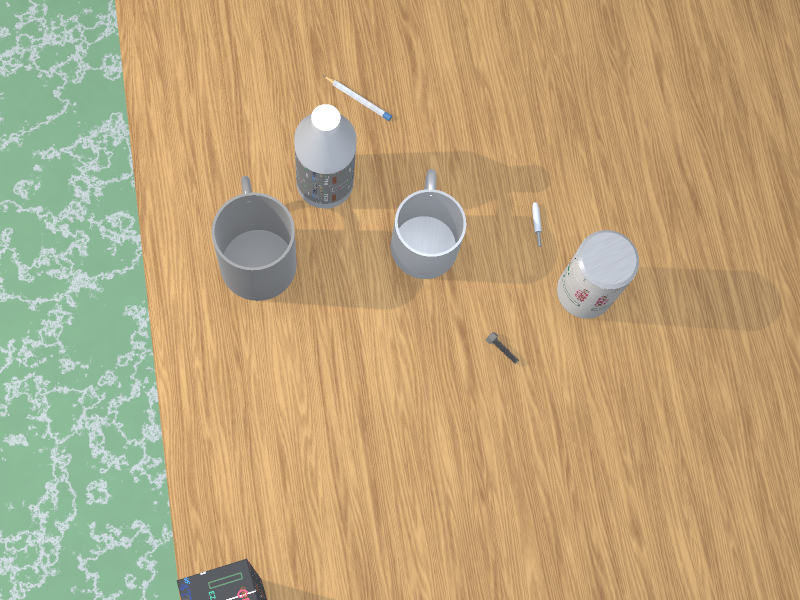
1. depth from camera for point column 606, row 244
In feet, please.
4.1 ft or so.
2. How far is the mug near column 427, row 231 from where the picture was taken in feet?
4.5 ft or so.
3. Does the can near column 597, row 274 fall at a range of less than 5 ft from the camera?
yes
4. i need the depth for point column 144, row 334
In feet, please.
Estimated at 7.3 ft.
